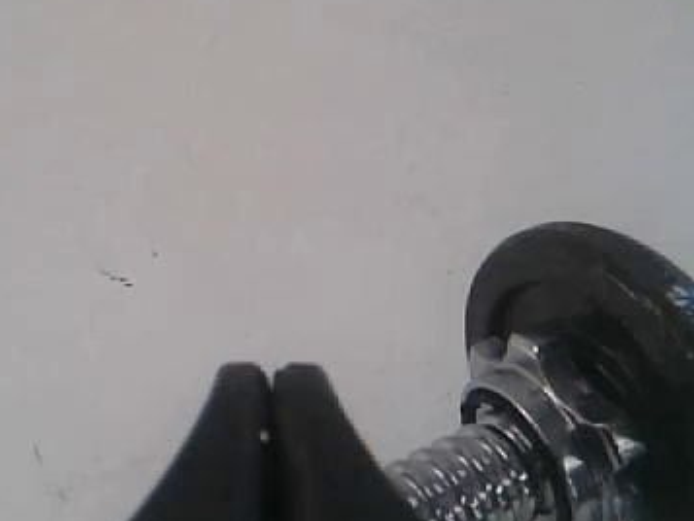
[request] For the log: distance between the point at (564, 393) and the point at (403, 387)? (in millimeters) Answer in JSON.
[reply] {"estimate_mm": 102}
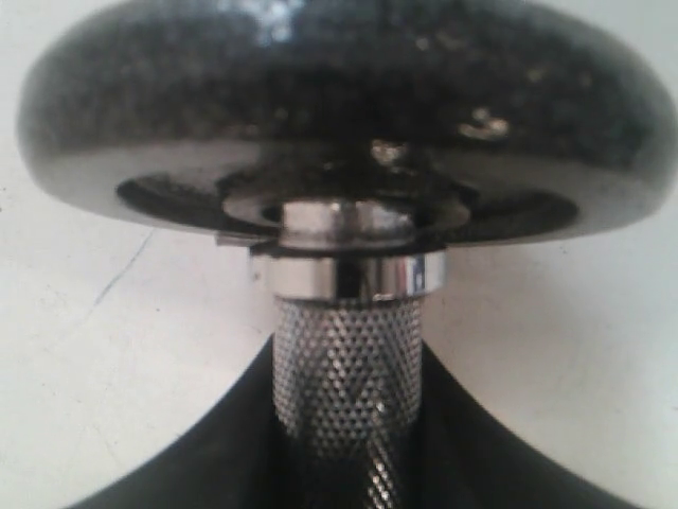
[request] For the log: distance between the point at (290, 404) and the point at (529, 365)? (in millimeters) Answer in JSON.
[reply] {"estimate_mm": 78}
